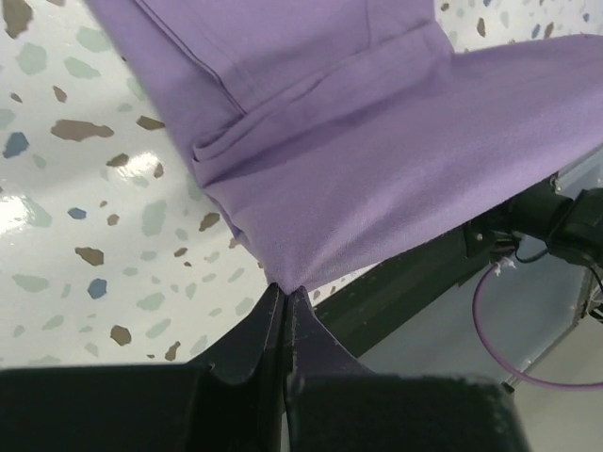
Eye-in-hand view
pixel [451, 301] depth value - 522 mm
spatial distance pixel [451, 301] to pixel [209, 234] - 382 mm
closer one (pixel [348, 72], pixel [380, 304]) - Pixel [348, 72]
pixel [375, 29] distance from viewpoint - 290 mm
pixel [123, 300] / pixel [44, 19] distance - 179 mm
